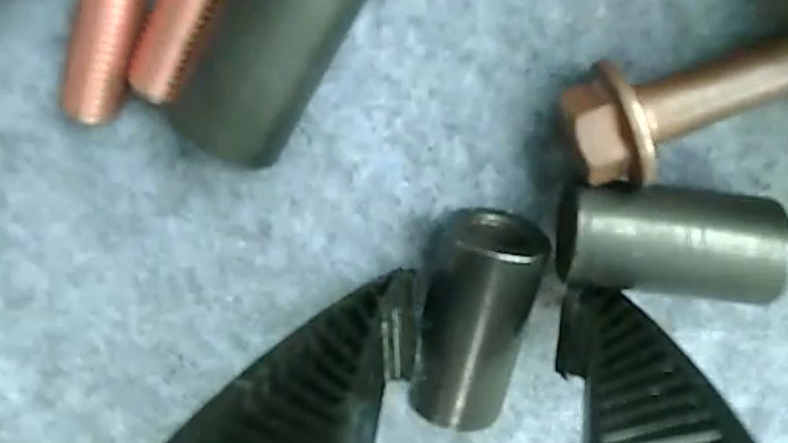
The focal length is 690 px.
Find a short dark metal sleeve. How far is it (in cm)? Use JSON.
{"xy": [480, 320], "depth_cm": 10.9}
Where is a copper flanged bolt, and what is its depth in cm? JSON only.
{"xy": [727, 89], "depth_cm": 10.3}
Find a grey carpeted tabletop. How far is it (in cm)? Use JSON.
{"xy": [420, 143], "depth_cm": 11.6}
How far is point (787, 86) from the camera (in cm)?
10.4
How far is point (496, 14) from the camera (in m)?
0.109
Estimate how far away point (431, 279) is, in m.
0.115
